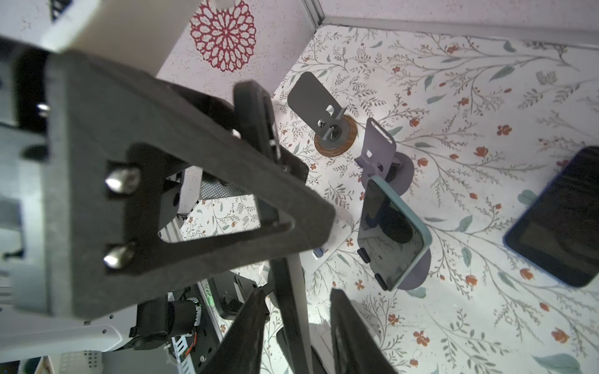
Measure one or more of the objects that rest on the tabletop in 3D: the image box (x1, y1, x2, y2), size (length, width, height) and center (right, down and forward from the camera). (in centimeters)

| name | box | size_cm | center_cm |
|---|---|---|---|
| gray phone stand | [288, 72, 357, 156] | [8.1, 6.8, 13.2] | [4.8, -11.8, 38.7] |

